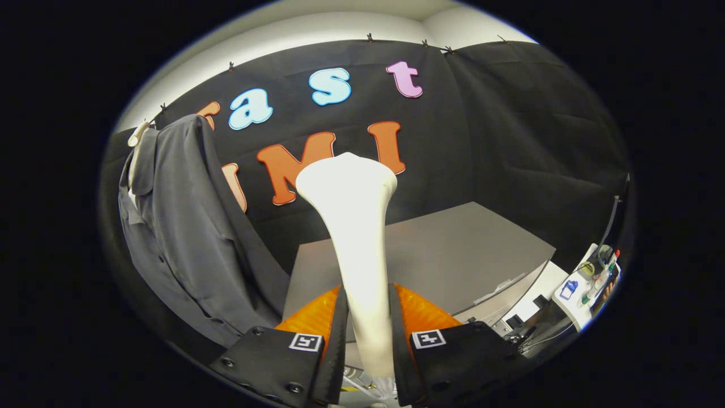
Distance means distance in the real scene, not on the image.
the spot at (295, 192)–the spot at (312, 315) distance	854 millimetres
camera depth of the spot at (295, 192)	861 millimetres
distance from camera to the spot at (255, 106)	644 millimetres
